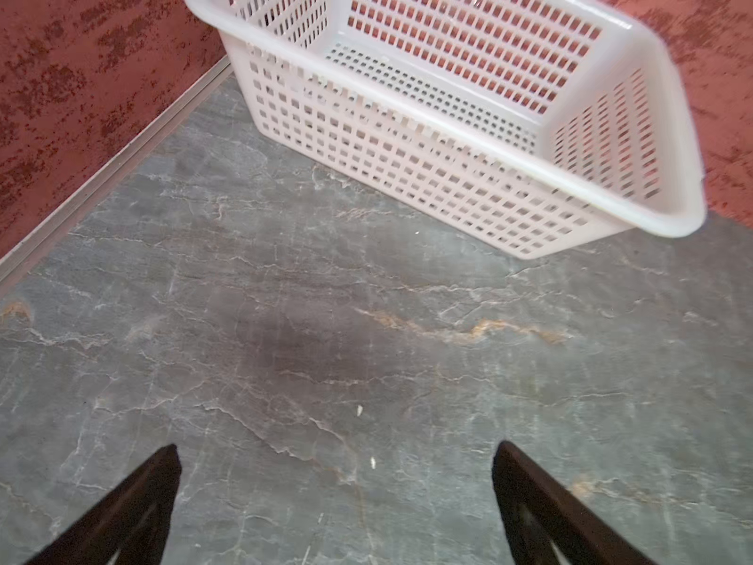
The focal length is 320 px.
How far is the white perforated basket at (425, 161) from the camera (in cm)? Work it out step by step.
Real span ~ 33.3 cm
Edge pixels: (258, 129), (695, 129)
Span in the image = 695 - 258 = 437 px
Depth = focal length * real span / span in the image = 320 * 33.3 / 437 = 24.4 cm
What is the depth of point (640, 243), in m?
0.327
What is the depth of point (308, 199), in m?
0.277
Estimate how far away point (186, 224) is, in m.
0.247
